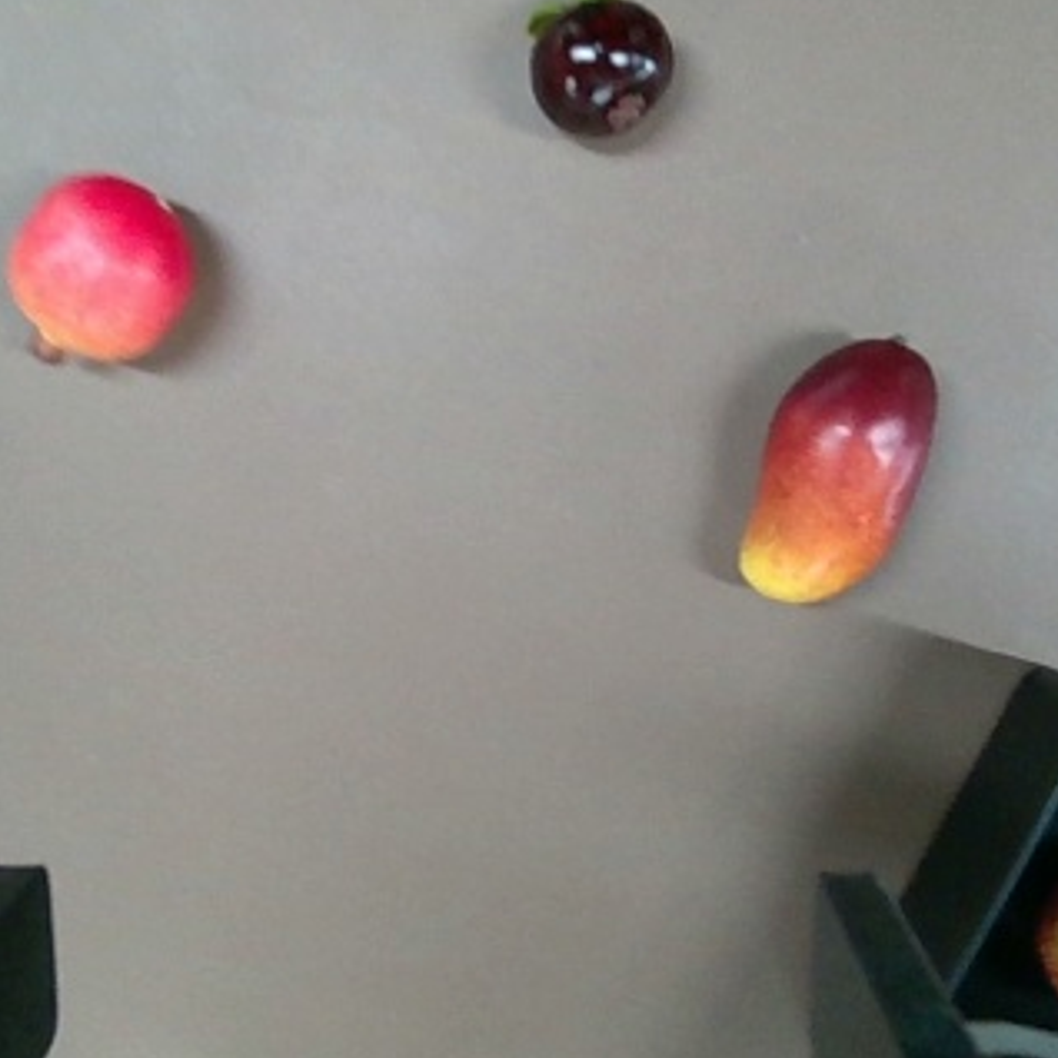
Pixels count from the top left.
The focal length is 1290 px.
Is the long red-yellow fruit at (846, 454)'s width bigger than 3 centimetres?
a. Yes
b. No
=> a
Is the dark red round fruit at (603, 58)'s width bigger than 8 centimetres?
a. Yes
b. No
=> b
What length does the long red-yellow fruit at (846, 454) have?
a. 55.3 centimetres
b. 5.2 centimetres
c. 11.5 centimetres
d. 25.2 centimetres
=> c
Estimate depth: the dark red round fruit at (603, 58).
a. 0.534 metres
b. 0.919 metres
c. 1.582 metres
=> a
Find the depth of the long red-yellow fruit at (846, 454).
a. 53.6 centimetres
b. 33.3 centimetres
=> a
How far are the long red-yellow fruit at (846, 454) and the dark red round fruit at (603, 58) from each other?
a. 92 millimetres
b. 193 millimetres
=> b
